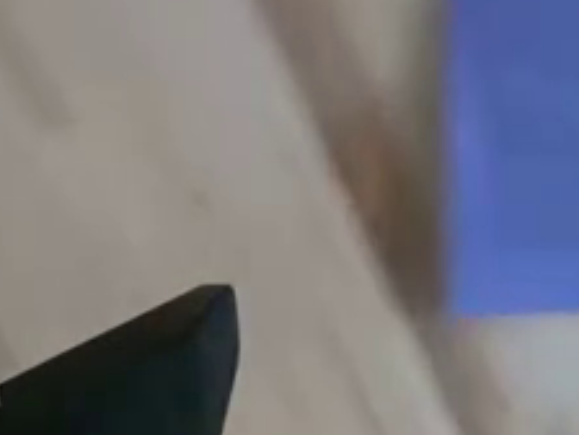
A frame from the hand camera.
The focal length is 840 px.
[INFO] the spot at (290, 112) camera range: 186 mm.
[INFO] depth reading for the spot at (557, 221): 172 mm.
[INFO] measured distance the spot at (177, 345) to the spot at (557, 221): 105 mm.
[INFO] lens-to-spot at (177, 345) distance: 94 mm.
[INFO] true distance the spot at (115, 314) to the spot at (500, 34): 108 mm.
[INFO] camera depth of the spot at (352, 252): 189 mm.
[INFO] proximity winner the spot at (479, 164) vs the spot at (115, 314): The spot at (479, 164).
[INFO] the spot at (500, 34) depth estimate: 170 mm.
